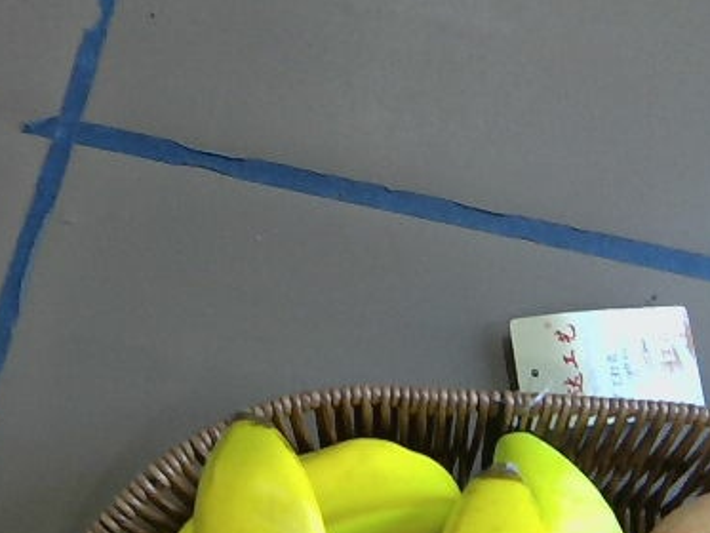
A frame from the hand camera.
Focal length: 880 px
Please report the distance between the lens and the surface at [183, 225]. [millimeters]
345 mm
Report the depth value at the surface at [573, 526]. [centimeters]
25.9 cm
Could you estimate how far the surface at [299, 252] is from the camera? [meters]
0.347 m
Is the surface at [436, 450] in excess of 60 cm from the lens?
no
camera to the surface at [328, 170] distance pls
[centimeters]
35.6 cm
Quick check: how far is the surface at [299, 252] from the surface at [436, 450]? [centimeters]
9.5 cm
